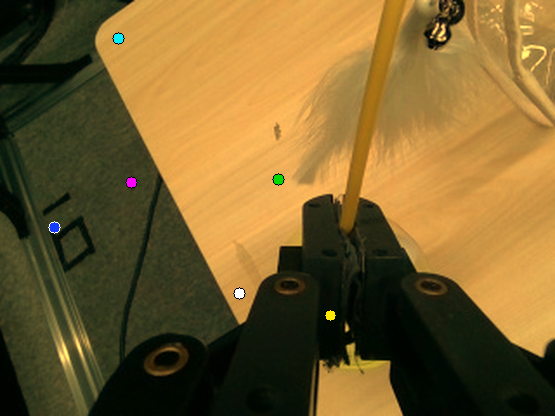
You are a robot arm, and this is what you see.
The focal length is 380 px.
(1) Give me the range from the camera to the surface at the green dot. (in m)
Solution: 0.327 m
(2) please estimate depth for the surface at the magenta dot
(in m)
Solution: 1.110 m
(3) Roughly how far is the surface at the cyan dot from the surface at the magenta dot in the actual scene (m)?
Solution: 0.757 m
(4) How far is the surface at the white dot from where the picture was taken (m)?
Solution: 0.317 m
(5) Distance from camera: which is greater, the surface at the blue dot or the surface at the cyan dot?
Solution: the surface at the blue dot
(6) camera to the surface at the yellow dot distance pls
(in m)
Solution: 0.085 m
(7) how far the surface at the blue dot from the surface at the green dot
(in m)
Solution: 1.051 m
